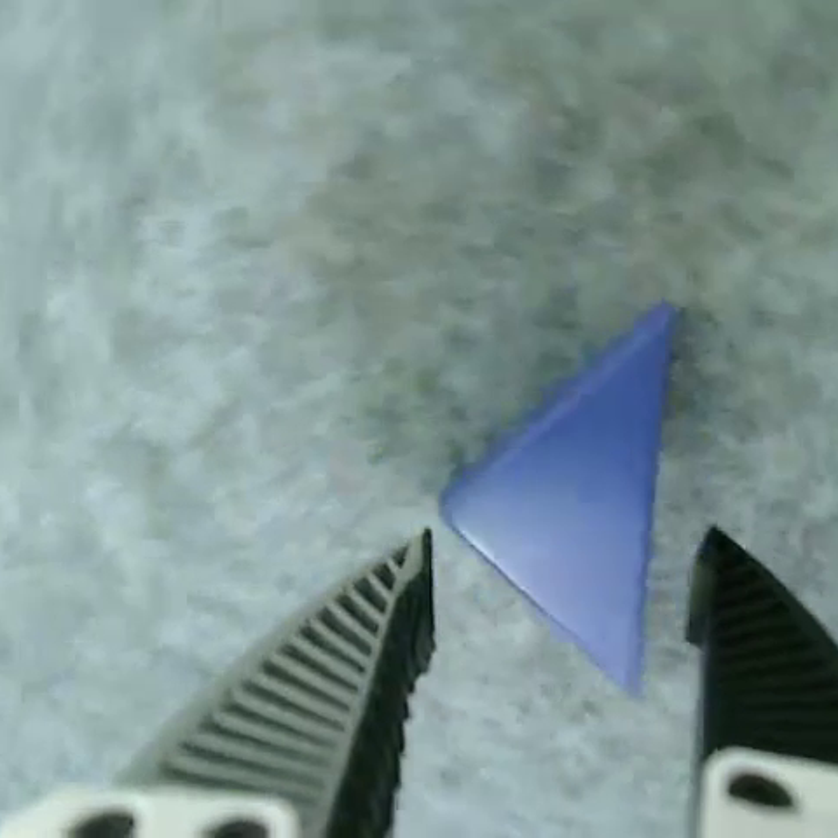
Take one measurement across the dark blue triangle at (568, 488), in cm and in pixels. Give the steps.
Real size: about 3.5 cm
Edge pixels: (457, 477), (653, 497)
Size in the image = sqrt((653 - 457)^2 + (497 - 477)^2) = 197 px
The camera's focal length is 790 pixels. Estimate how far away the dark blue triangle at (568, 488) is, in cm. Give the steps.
Distance from the camera = focal length * real size / size in the image = 790 * 3.5 / 197 = 14.0 cm
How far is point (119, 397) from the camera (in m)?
0.15
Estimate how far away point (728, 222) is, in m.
0.14
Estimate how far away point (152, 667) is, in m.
0.17
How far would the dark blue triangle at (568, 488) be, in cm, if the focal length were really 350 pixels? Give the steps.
Distance from the camera = focal length * real size / size in the image = 350 * 3.5 / 197 = 6.2 cm
